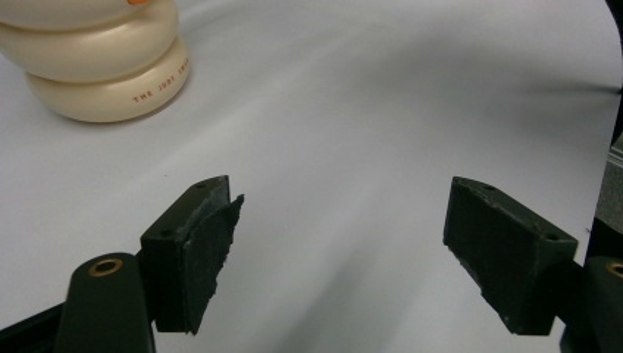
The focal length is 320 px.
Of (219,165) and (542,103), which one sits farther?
(542,103)

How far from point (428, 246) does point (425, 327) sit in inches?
1.75

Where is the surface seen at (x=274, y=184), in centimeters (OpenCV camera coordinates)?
(-2.4, 0.5, 20.0)

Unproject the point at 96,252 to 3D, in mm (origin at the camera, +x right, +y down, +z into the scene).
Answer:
(-113, 40, 167)

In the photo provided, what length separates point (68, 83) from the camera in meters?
0.190

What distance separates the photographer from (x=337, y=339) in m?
0.151

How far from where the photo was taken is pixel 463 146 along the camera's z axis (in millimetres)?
231

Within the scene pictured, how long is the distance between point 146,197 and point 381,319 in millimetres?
148

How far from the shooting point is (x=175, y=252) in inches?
2.66

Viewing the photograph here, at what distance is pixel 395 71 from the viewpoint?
0.277 meters

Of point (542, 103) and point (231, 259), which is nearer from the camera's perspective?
point (231, 259)

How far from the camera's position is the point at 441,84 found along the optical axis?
27.1 cm

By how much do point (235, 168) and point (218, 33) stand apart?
0.520 ft

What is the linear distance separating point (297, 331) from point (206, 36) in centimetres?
25.9

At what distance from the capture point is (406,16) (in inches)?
13.15

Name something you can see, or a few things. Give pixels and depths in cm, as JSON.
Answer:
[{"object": "cup", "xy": [96, 62], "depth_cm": 17.9}]

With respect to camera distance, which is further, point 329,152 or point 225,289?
point 329,152

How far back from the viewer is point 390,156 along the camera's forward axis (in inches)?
8.66
